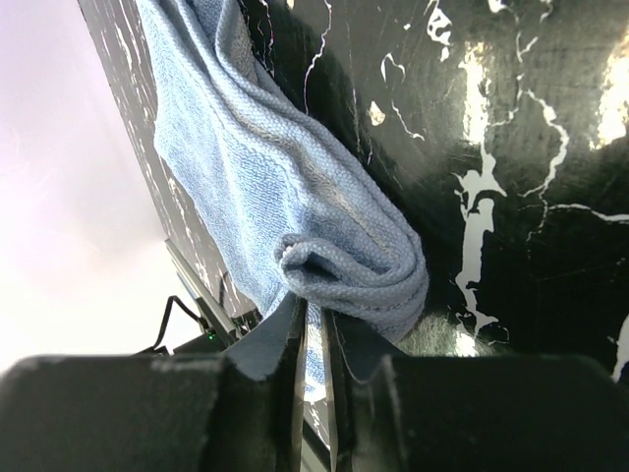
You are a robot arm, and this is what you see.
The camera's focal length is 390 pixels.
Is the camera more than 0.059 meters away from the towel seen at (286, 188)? yes
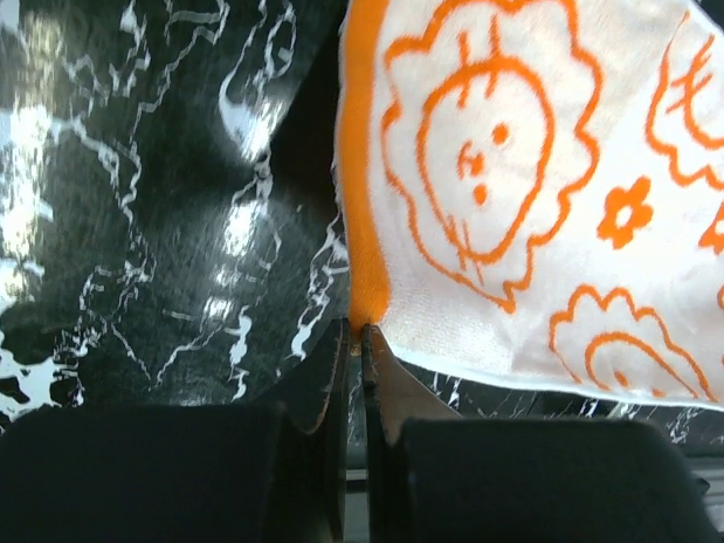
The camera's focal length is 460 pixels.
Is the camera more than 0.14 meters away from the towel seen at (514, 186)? yes
